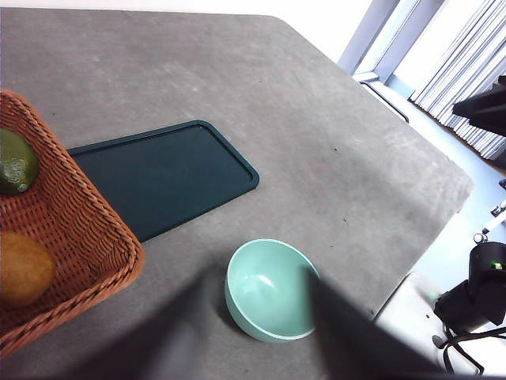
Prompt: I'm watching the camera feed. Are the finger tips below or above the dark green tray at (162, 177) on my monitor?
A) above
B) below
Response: B

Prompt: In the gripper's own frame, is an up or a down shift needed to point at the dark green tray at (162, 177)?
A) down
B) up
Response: A

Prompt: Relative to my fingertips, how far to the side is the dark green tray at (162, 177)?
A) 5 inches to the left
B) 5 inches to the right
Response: A

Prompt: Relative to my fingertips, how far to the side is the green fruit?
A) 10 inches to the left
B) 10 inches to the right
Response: A

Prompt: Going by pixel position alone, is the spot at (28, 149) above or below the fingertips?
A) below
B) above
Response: B

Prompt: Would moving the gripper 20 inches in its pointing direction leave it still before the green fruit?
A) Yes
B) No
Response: B

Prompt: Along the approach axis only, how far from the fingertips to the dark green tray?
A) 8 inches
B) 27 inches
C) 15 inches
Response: C

